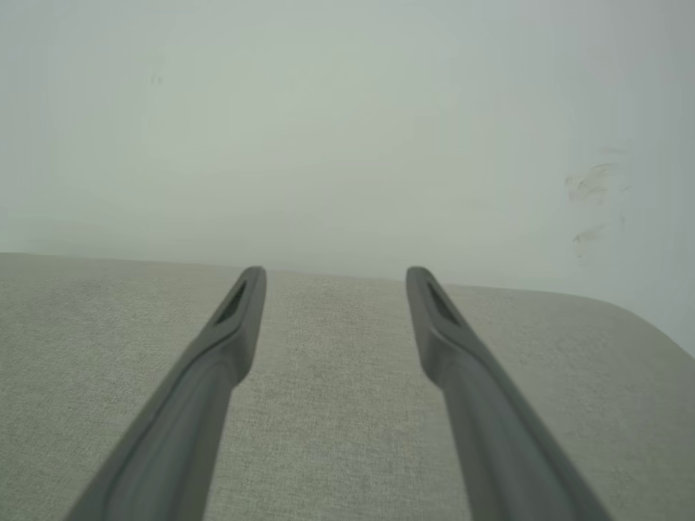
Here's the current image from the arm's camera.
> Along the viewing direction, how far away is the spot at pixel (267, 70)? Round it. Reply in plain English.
Looks like 55 centimetres.
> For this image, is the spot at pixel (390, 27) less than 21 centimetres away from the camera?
Nope.
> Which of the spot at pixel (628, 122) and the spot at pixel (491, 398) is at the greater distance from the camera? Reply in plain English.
The spot at pixel (628, 122), I'd say.
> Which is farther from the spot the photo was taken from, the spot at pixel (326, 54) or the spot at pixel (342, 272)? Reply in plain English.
It's the spot at pixel (342, 272).
